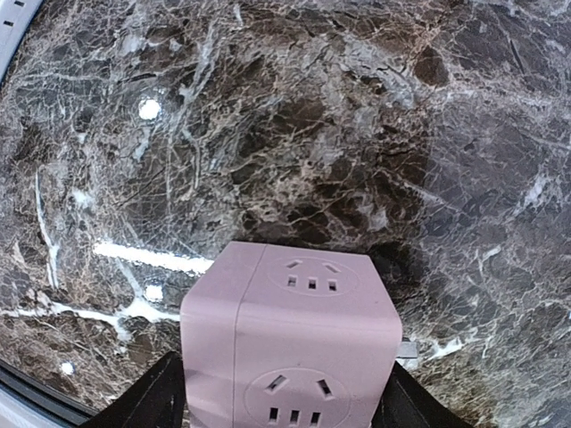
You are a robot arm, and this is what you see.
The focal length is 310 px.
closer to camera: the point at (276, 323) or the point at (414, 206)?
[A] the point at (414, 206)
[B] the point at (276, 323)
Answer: [B] the point at (276, 323)
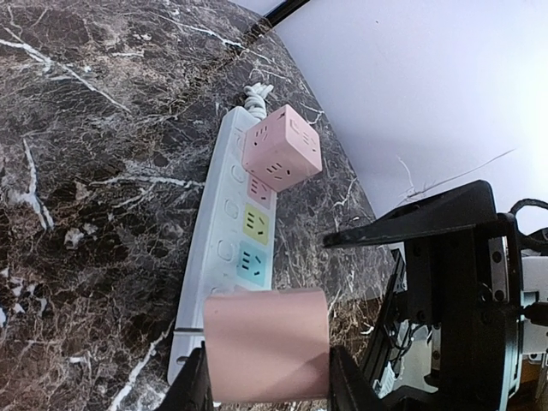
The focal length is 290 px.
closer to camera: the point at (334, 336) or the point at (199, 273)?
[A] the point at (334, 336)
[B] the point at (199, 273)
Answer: [B] the point at (199, 273)
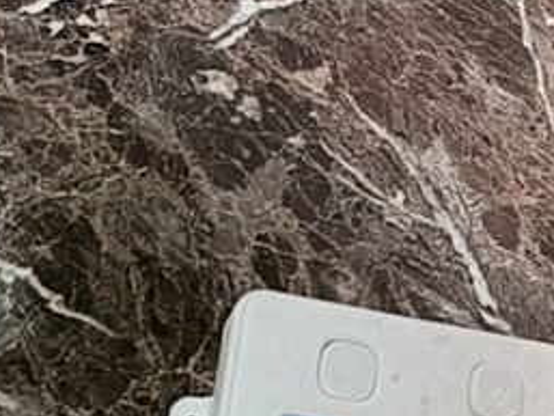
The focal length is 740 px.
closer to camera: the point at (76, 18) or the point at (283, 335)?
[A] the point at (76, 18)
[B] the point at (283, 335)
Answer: [B] the point at (283, 335)
